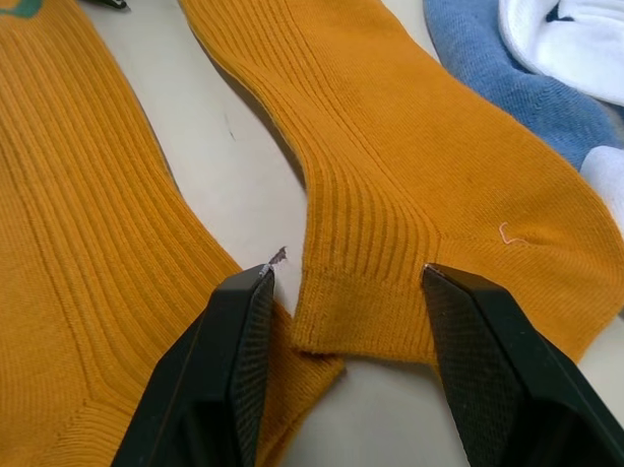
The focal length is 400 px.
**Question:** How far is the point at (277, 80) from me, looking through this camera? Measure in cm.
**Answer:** 13.2 cm

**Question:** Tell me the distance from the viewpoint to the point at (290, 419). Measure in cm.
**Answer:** 8.7 cm

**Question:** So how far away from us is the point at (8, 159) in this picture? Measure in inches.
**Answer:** 4.3 in

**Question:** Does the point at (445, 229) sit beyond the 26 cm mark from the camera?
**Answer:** no

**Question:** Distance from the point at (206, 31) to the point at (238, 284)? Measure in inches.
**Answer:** 4.2 in

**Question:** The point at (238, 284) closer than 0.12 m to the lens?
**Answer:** yes

